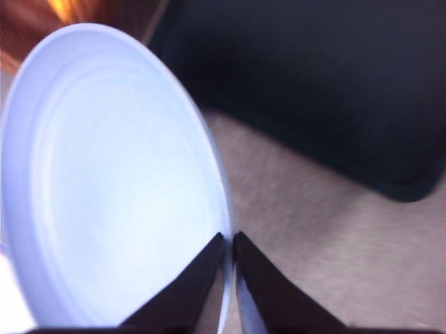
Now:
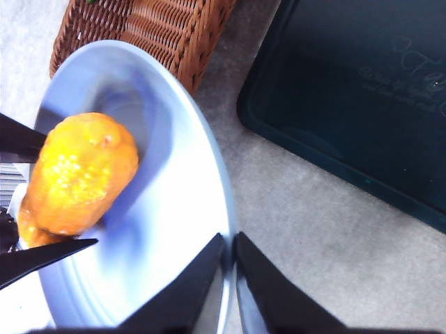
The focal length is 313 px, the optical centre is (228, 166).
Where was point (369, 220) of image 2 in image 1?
[256, 157]
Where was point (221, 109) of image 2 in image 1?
hidden
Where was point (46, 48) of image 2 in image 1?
out of view
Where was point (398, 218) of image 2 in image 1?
[277, 154]
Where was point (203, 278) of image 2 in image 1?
on the gripper
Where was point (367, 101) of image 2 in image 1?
[255, 62]
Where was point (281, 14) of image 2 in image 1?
out of view
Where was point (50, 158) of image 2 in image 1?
out of view
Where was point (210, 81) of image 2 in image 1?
hidden
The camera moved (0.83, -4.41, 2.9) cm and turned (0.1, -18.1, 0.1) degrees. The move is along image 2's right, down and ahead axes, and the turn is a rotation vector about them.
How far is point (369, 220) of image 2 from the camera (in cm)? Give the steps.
Match in image 1: (256, 157)
Lens distortion: small
Without the rotation = (256, 157) rotated by (-0.1, 18.1, -0.1) degrees = (362, 157)
Disparity in y = 157 − 220 = -63 px
Pixels from centre = 157 − 166 = -9 px
Depth = (focal length × move down − pixels from centre × move ahead) / disparity = (313 × (-4.41) − (-9) × 2.9) / (-63) = (-1380.33 − (-26.1)) / (-63) = -1354.23 / (-63) = 21.5 cm
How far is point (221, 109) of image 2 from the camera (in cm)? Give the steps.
Match in image 1: hidden, so can't triangulate
Depth ≈ 29.2 cm
